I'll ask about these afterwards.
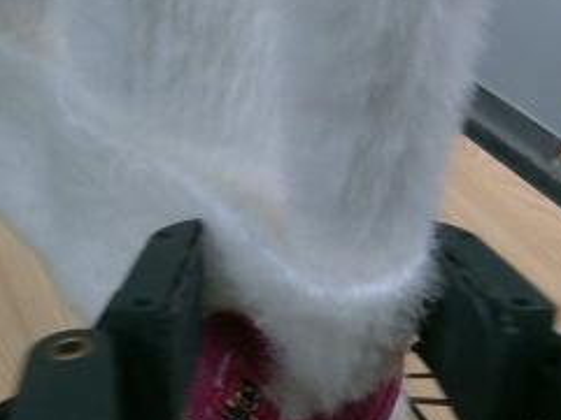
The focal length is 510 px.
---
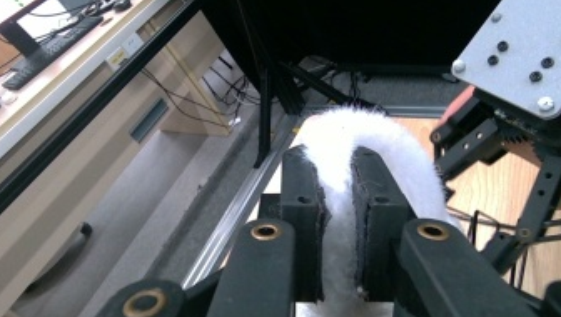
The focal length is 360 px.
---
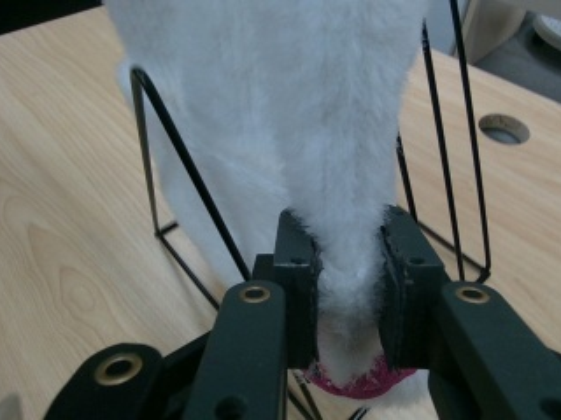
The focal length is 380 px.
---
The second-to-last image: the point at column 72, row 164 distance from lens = 127.7 centimeters
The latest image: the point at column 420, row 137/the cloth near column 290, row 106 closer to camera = The cloth near column 290, row 106
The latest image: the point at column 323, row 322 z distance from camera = 8.9 centimeters
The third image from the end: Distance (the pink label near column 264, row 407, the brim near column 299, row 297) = 3.0 centimeters
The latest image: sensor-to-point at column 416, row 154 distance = 34.2 centimeters
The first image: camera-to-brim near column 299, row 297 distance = 10.0 centimeters
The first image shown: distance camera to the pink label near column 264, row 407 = 11.1 centimeters
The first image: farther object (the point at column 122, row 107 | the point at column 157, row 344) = The point at column 122, row 107
